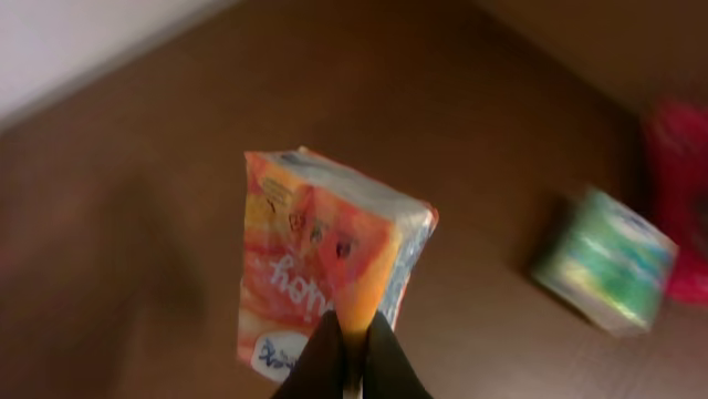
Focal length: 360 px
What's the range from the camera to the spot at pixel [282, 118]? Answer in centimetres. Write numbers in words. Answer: Twenty-seven centimetres.
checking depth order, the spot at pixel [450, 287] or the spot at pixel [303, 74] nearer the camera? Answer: The spot at pixel [450, 287].
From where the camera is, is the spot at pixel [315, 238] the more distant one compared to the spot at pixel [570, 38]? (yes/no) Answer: No.
